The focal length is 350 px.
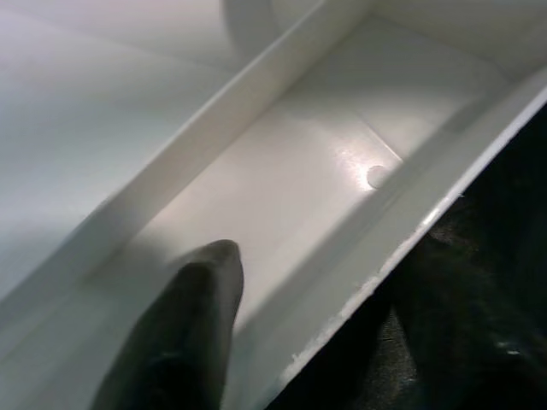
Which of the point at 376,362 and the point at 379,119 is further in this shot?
the point at 379,119

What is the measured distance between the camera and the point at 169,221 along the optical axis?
120 mm

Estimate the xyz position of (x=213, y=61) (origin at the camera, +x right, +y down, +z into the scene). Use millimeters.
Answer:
(-23, -52, 126)

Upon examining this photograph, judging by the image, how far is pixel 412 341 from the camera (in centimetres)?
7.4

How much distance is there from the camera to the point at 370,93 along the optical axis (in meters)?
0.129

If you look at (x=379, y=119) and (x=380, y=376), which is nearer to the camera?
(x=380, y=376)

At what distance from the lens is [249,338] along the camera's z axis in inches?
4.11

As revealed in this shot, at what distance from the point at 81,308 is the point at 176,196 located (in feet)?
0.160

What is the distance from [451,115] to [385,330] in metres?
0.077

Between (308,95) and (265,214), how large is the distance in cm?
4.8

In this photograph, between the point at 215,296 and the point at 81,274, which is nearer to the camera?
the point at 215,296

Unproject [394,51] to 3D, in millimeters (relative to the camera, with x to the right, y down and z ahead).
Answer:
(45, -59, 133)

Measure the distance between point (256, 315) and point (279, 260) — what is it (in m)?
0.019

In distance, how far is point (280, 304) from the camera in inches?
4.27

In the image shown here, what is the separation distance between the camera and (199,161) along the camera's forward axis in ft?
0.395

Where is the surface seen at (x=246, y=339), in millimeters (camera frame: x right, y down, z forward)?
(-9, 41, 105)

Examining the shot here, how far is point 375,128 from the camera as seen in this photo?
0.409ft

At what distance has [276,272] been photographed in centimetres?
11.3

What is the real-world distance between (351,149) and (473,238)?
4.8 centimetres

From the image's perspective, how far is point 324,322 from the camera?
7.1 cm

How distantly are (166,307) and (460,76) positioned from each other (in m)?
0.125
